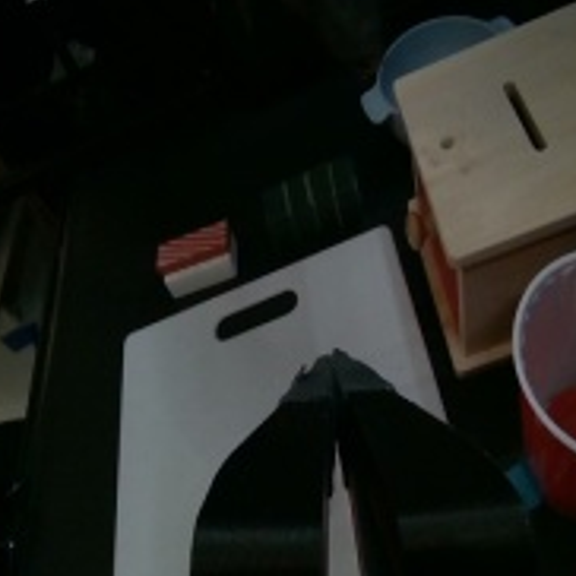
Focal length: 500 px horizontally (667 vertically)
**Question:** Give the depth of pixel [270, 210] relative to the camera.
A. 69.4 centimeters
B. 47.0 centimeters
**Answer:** B

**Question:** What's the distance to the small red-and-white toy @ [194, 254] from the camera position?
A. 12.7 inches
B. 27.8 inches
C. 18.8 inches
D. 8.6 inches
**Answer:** C

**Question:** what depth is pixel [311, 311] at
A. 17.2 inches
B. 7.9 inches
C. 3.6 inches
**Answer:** A

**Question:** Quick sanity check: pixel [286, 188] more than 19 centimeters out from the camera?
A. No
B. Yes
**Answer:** B

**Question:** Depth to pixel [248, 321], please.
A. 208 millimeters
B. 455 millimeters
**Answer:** B

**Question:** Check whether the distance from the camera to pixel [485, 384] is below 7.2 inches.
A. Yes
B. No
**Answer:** B

